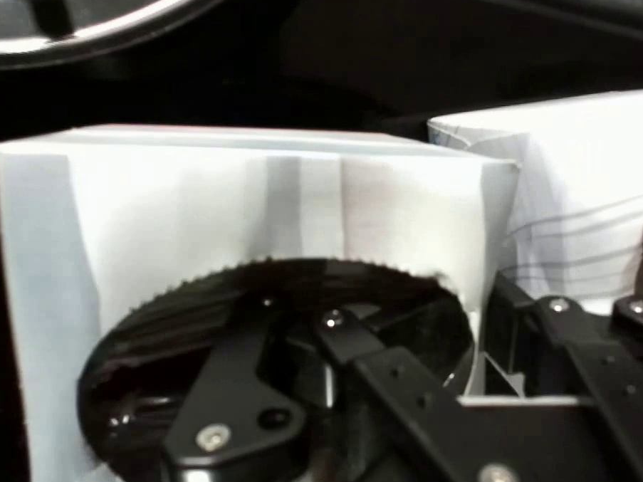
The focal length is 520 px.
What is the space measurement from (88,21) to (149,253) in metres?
0.096

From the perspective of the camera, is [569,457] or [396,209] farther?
[396,209]

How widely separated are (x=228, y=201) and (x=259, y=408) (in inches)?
1.82

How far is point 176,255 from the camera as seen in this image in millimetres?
120

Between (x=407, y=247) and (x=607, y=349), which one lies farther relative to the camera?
(x=407, y=247)

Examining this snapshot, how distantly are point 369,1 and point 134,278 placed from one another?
0.189m

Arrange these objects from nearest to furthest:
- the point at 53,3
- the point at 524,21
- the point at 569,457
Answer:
the point at 569,457 < the point at 53,3 < the point at 524,21

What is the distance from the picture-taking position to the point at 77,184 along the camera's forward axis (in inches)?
4.43

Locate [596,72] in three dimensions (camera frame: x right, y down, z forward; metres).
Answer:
(0.145, -0.089, 0.262)

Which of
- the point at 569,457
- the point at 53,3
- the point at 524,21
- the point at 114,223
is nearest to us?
the point at 569,457

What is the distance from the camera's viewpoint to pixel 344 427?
4.39 inches

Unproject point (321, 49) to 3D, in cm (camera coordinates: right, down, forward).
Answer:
(0.0, -9.3, 25.3)

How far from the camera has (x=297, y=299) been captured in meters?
0.132

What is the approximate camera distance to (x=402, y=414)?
0.084 m

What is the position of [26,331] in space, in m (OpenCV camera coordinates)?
(-0.064, 0.020, 0.122)

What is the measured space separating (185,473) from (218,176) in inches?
2.37

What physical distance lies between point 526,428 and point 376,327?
4.8 centimetres

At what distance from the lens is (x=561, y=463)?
79 mm

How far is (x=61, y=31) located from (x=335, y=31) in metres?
0.125

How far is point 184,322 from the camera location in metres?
0.126

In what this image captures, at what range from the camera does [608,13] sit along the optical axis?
0.837ft

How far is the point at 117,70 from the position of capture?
0.250 metres
